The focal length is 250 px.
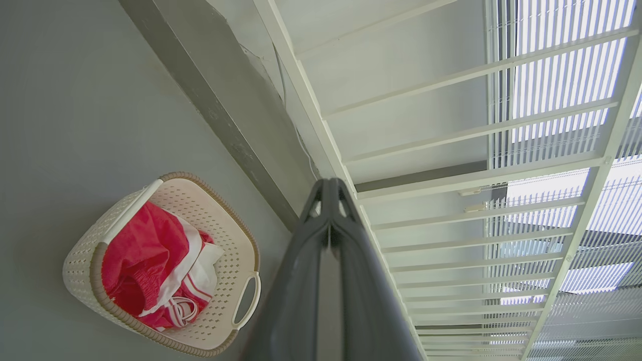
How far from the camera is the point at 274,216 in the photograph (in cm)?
87.7

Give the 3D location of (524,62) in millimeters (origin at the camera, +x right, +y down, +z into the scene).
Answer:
(508, -275, 589)

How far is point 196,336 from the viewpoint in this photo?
1.404 ft

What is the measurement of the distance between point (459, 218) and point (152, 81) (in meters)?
1.132

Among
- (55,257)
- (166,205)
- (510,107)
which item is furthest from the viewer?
(510,107)

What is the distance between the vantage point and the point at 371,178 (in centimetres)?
124.2

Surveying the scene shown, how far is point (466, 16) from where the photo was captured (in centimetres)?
74.4

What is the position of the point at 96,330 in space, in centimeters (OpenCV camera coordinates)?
(-34.6, 24.4, 35.5)

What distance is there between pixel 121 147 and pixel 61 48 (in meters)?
0.187

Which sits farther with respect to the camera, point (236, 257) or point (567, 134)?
point (567, 134)

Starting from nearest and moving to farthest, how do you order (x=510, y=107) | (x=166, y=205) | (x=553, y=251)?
(x=166, y=205), (x=510, y=107), (x=553, y=251)

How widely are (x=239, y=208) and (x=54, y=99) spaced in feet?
1.501

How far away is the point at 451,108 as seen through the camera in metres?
0.939

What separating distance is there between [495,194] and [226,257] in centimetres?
102.4

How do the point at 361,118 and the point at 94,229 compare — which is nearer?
the point at 94,229

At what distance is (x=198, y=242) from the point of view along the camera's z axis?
48.5 cm

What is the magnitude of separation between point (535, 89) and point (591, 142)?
31.2 cm

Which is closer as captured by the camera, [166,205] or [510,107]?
[166,205]

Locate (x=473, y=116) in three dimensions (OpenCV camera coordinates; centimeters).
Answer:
(59.2, -21.9, 94.1)

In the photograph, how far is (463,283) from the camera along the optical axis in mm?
1256

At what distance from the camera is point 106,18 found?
1.539ft

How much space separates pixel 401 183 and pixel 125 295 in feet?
3.641

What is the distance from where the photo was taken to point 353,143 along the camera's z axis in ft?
3.643
